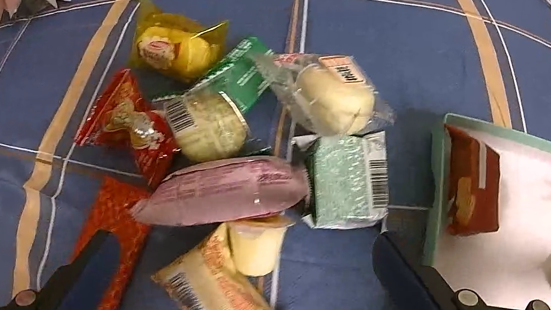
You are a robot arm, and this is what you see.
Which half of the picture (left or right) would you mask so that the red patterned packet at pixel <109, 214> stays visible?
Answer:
Right.
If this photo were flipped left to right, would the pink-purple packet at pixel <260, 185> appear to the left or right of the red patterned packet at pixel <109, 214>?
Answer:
Left.
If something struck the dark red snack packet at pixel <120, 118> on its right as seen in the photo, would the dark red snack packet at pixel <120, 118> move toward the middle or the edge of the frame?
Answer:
The edge.
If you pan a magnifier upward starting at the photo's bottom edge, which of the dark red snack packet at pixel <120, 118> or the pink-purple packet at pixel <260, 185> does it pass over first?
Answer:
The pink-purple packet.
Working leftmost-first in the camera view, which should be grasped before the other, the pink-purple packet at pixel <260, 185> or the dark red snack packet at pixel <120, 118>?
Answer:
The dark red snack packet.
